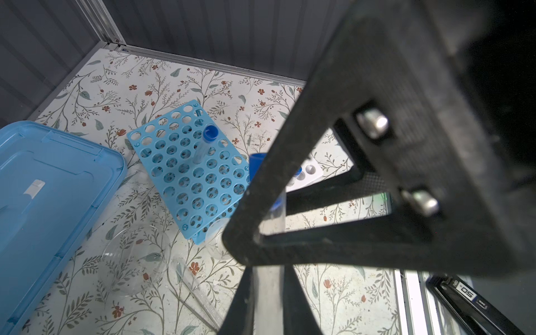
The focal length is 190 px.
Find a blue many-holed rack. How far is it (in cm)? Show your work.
Position in the image: (188, 174)
Endpoints: (159, 191), (234, 147)
Apparent size = sqrt((234 - 159)**2 + (191 - 147)**2) = 87 px
Actual size ~ 12.7 cm
Distance = focal length * actual size / apparent size = 190 * 12.7 / 87 = 27.7 cm
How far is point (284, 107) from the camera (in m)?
0.44
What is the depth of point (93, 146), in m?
0.35
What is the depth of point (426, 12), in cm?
3.3
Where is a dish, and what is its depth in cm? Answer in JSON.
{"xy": [136, 258], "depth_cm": 28.7}
